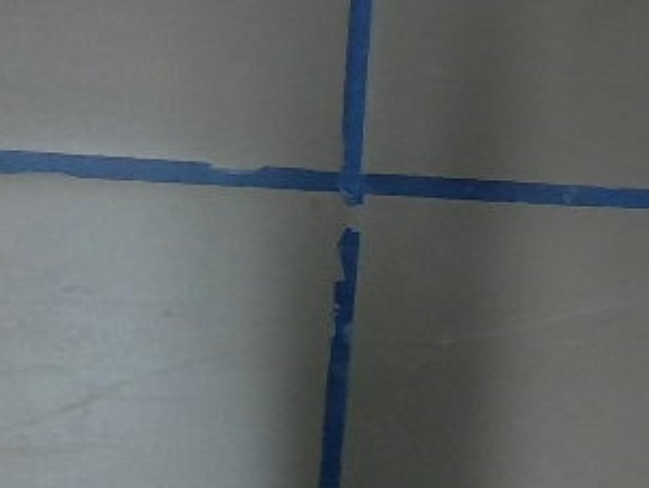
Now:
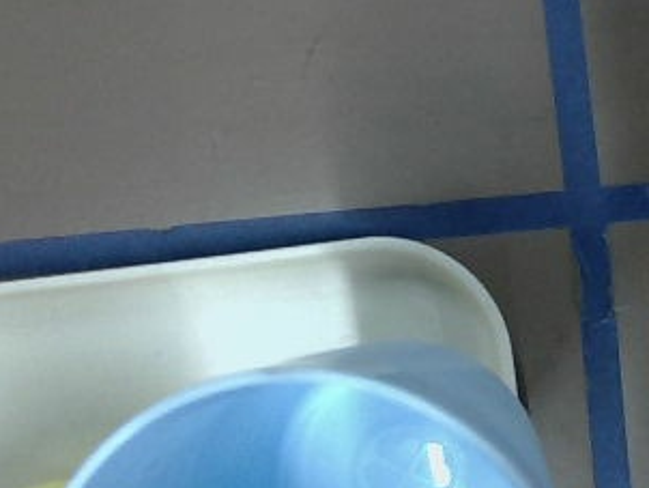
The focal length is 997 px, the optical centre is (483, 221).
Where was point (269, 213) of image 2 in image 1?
out of view
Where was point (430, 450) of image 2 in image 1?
out of view
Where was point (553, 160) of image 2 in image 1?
out of view
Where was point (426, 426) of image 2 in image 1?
out of view
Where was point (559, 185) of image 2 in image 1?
out of view
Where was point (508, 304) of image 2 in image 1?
out of view
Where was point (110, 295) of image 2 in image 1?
out of view
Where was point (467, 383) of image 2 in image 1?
out of view
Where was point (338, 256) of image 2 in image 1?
out of view
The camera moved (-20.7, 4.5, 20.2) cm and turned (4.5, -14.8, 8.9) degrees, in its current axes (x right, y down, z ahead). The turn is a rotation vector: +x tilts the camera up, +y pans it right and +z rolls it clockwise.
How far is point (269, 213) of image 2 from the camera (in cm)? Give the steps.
Match in image 1: out of view, so can't triangulate
Estimated depth ≈ 27.6 cm
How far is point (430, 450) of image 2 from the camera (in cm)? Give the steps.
Match in image 1: out of view, so can't triangulate
Estimated depth ≈ 22.3 cm
